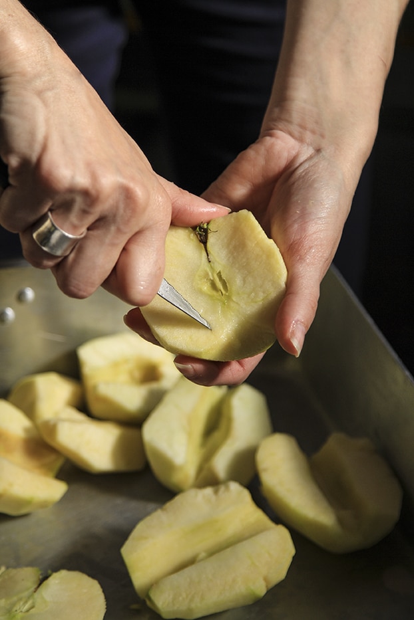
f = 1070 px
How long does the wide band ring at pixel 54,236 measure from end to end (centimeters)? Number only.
1.8
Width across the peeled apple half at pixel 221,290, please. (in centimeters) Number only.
7.1
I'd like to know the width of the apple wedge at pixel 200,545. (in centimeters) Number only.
6.1
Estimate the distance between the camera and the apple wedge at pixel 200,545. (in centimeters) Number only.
53.0
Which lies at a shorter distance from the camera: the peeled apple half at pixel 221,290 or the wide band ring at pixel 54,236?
wide band ring
